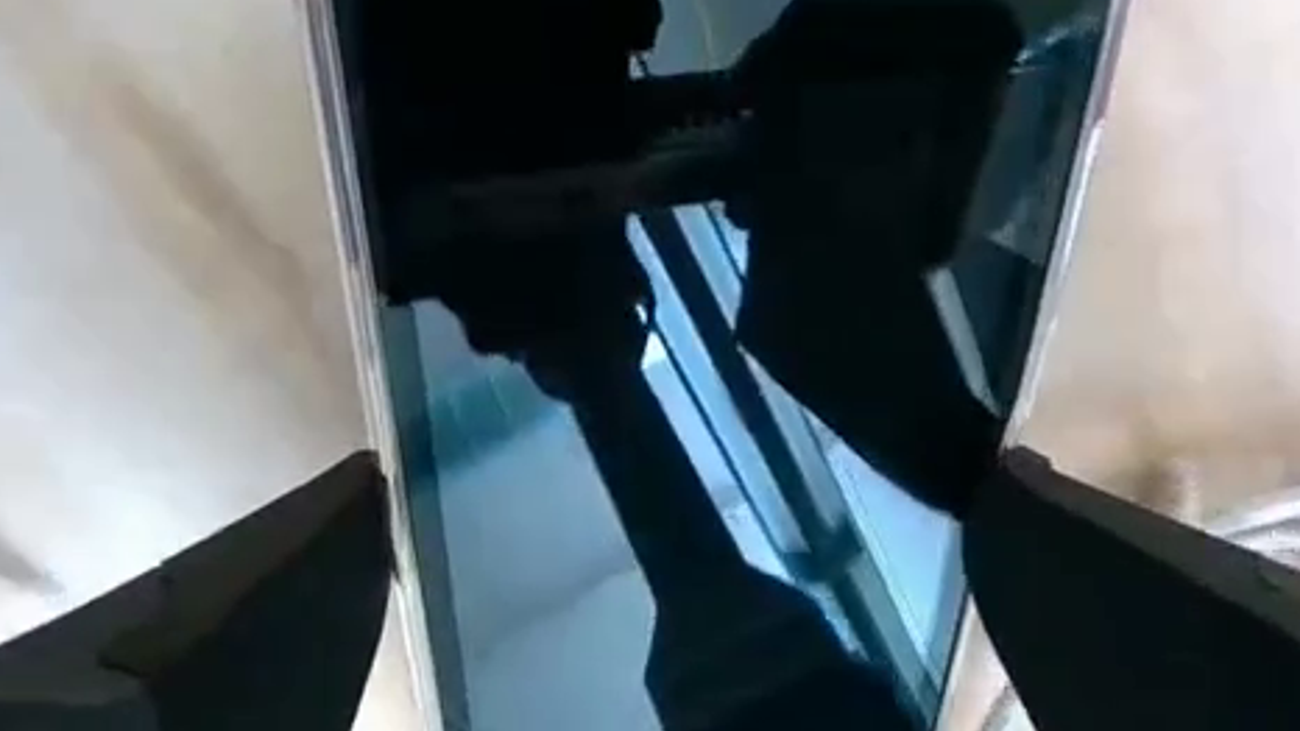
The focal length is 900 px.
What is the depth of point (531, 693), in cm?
11.8
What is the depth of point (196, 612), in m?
0.065
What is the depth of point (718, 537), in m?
0.106
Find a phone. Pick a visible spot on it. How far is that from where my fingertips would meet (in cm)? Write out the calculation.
Where the fingertips would meet: pixel (672, 476), depth ~ 10.9 cm
Phone: pixel (712, 57), depth ~ 8.1 cm
Forward = object depth - fingertip depth = 8.1 - 10.9 = -2.8 cm
Right of the fingertips ~ 0.1 cm
Down from the fingertips ~ -4.2 cm
Total distance = sqrt(forward**2 + right**2 + down**2) = sqrt((-2.8)**2 + 0.1**2 + (-4.2)**2) = 5.0 cm
